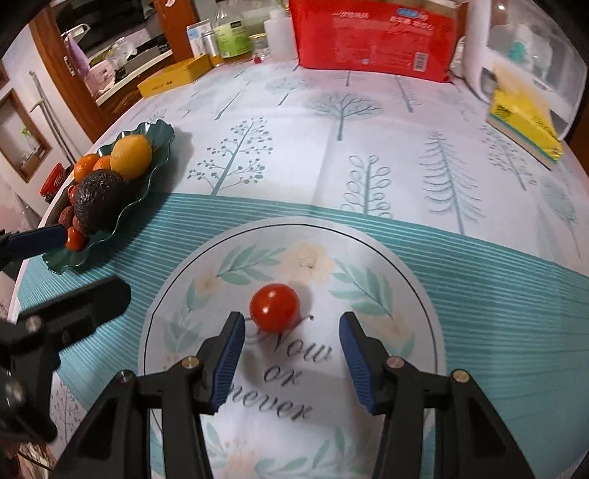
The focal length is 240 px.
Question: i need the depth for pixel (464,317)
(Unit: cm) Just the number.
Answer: 12

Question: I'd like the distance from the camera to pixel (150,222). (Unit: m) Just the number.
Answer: 0.19

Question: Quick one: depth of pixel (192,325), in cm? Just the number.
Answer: 14

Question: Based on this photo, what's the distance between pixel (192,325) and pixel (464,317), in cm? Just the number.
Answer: 18

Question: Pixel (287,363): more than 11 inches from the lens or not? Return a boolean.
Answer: false

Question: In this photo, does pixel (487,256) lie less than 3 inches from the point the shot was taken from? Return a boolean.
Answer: false

